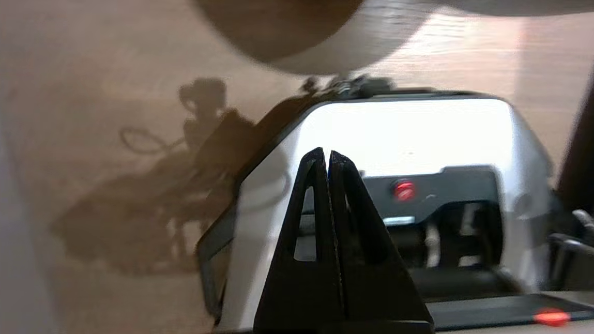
**Give the depth of the spot at pixel [46, 279] relative to the camera. No need to be exact. Tell me briefly.**
Approximately 83 cm.

**Give the depth of the spot at pixel [430, 52] relative to the camera. No need to be exact. Tell me briefly.**
Approximately 74 cm.

**Give the depth of the spot at pixel [437, 65] relative to the camera. No need to be exact. Tell me briefly.**
Approximately 74 cm.

